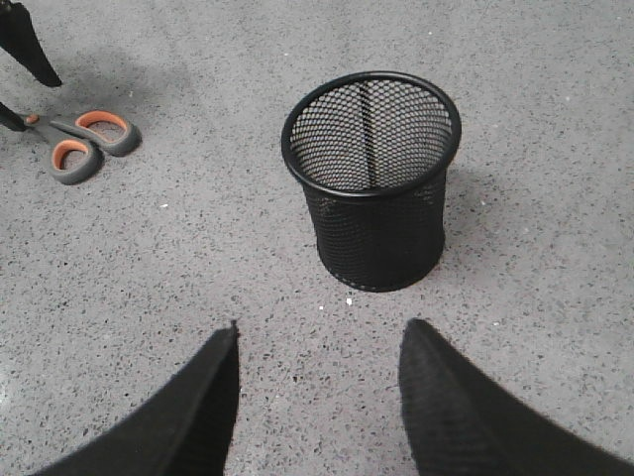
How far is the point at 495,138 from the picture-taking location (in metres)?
0.35

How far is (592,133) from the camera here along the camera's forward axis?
1.121 ft

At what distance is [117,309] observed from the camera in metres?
0.32

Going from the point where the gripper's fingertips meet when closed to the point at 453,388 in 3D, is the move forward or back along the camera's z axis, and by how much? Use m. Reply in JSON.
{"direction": "back", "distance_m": 0.035}

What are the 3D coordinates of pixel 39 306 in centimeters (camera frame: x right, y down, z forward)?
(-19.1, 5.4, 33.2)

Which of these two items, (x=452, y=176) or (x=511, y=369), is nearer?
(x=511, y=369)

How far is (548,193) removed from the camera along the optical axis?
0.32 meters

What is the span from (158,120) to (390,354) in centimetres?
29.5

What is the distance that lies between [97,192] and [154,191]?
49 mm

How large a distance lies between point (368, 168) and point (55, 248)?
0.778 ft

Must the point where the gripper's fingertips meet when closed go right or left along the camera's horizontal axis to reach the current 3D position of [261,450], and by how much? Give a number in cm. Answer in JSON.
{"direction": "left", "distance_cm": 3.2}

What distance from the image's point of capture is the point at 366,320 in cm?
28.6

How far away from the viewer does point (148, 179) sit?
0.39m

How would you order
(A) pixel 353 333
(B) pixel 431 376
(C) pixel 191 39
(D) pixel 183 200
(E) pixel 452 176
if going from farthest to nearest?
(C) pixel 191 39, (D) pixel 183 200, (E) pixel 452 176, (A) pixel 353 333, (B) pixel 431 376

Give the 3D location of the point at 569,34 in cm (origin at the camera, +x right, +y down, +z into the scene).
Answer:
(20.7, -16.1, 40.9)

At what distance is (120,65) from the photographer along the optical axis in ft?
1.63

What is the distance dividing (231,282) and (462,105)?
0.22 meters

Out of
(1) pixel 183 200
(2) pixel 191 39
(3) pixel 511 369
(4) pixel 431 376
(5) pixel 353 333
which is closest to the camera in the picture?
(4) pixel 431 376

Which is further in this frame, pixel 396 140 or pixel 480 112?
pixel 480 112

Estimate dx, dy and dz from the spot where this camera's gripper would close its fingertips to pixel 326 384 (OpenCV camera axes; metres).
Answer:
(0.002, 0.054, 0.151)

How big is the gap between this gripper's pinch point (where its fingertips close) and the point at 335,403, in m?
0.16

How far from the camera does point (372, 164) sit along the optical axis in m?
0.32

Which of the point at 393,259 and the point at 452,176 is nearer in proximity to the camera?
the point at 393,259

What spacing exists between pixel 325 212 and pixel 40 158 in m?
0.31

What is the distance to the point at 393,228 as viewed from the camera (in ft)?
0.80

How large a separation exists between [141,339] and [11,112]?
0.858 ft

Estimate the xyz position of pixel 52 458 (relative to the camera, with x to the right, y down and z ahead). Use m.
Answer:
(-0.148, 0.127, 0.269)
